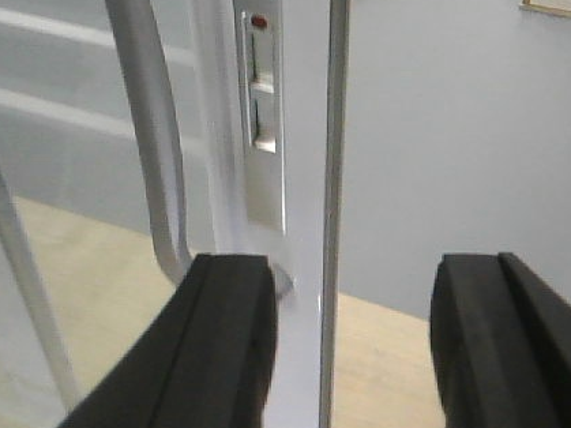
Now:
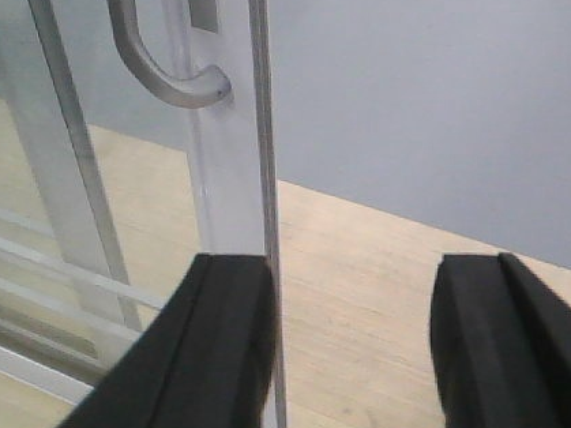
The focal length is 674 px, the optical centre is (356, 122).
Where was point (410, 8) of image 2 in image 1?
[399, 75]
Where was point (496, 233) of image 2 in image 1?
hidden
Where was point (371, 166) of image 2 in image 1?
[360, 251]
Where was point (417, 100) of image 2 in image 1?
[408, 174]
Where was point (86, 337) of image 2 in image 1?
out of view
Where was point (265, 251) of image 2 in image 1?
hidden
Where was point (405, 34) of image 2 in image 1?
[394, 103]
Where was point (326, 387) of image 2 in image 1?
out of view
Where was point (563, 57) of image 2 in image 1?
[559, 126]
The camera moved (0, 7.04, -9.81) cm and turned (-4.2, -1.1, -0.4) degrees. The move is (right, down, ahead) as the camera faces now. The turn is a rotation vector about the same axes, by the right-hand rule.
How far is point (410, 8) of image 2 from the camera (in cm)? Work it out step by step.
Match in image 1: (399, 75)
Lens distortion: small
Corrected for the turn = (399, 75) rotated by (4.2, 1.1, 0.4) degrees = (413, 25)
Disparity in y = 25 - 8 = 17 px
Pixels from centre = 25 - 122 = -97 px
Depth = (focal length * move down - pixels from centre * move ahead) / disparity = (674 * 7.04 - (-97) * (-9.81)) / 17 = (4744.96 - 951.57) / 17 = 3793.39 / 17 = 223.1 cm
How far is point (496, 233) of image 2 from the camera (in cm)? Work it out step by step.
Match in image 1: hidden, so can't triangulate
Estimated depth ≈ 146.0 cm
